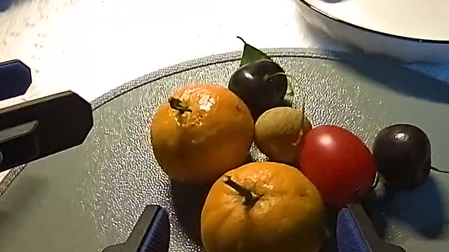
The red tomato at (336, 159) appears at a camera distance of 12.7 cm.
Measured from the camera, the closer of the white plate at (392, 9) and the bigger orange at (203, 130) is the bigger orange.
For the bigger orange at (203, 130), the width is 4.0 cm.
